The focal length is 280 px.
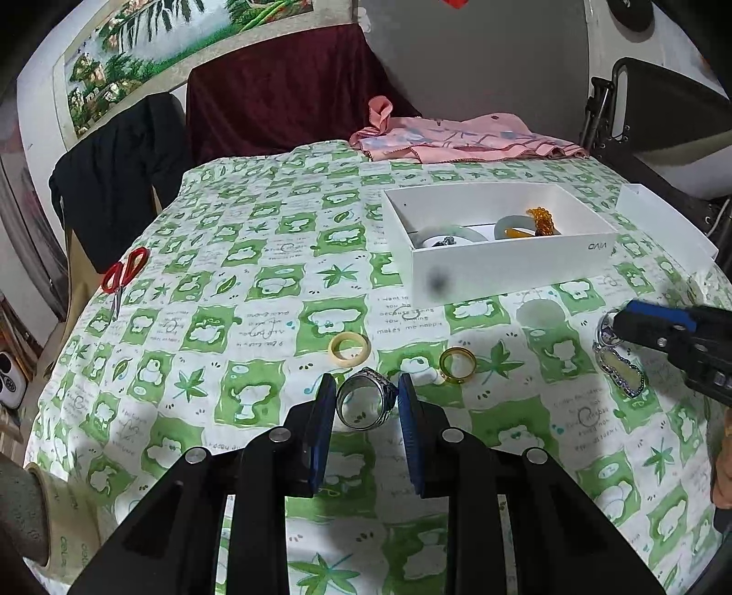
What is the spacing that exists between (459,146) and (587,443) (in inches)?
16.91

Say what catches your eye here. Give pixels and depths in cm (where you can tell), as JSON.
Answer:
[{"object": "gold ring", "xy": [458, 364]}, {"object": "pink cloth", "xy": [458, 142]}, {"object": "white box", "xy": [503, 270], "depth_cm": 16.6}, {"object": "silver ring", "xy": [366, 403]}, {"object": "cream ring", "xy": [350, 349]}]

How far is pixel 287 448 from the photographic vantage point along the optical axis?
7.3cm

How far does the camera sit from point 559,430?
0.363 feet

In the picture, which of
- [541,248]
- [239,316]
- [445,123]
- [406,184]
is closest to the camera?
[541,248]

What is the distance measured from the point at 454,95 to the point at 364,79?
1.141ft

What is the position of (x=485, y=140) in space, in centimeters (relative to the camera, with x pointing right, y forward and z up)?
(21.6, 41.3, 31.4)

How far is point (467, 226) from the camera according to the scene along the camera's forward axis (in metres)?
0.243

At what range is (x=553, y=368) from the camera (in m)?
0.136

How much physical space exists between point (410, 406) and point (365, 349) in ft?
0.222

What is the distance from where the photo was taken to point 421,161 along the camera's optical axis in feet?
1.219

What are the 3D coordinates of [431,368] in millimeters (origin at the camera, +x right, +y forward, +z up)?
(35, 149, -31)

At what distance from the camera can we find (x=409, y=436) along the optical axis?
0.085 metres

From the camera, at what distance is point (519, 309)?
0.554ft

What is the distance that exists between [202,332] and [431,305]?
6.44 inches

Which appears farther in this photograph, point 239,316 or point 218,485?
point 239,316

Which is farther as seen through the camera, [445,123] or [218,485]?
[445,123]

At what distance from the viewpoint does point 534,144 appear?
40.9 centimetres
